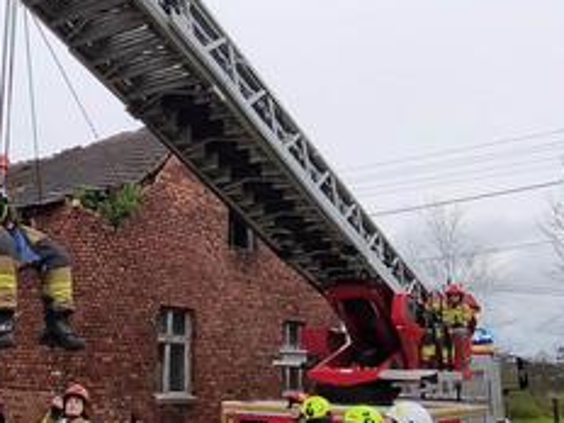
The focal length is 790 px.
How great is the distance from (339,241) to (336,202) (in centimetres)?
47

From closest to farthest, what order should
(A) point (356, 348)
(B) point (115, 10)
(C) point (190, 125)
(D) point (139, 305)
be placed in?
(B) point (115, 10)
(C) point (190, 125)
(A) point (356, 348)
(D) point (139, 305)

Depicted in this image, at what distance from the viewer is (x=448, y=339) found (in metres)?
11.2

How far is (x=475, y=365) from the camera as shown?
43.4 feet

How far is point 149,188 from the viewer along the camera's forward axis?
520 inches

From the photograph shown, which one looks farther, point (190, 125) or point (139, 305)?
point (139, 305)

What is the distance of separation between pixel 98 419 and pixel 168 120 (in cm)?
566

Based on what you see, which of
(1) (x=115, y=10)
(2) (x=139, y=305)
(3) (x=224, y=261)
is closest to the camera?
(1) (x=115, y=10)

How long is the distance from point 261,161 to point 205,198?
6.09 meters

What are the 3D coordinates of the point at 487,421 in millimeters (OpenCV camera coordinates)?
(2978, 3189, 12688)

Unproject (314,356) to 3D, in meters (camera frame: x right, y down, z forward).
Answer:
(0.38, 1.94, 10.82)

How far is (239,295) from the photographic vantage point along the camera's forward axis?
1511cm

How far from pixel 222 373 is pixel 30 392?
3901 millimetres

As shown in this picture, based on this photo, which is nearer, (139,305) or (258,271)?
(139,305)

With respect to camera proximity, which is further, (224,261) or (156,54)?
(224,261)

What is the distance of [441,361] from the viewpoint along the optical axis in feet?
35.8

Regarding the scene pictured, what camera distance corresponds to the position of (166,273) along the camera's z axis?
13.3 metres

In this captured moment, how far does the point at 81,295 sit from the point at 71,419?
199 inches

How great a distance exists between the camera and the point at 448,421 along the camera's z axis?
1048cm

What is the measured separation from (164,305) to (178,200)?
1.91 meters

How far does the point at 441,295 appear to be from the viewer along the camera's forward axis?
11.3 m

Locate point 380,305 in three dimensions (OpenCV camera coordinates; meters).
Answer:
(1.15, 1.18, 10.27)

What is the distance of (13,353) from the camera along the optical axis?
12.0 metres
